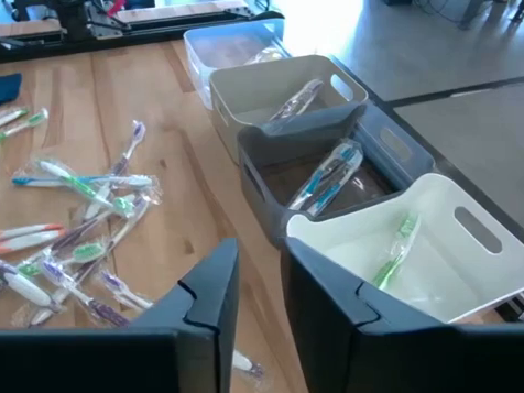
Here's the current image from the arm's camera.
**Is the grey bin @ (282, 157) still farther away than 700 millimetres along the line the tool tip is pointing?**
no

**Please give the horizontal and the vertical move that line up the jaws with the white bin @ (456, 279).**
right by 229 millimetres and down by 163 millimetres

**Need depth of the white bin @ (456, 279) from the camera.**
381 millimetres

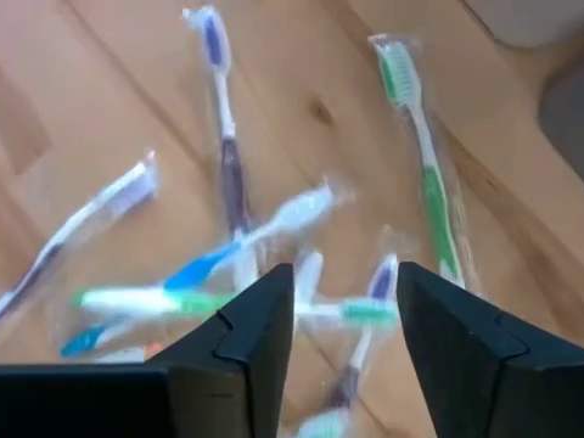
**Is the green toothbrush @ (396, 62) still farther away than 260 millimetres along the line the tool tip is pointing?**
no

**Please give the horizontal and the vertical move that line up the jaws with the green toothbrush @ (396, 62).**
right by 31 millimetres and up by 58 millimetres

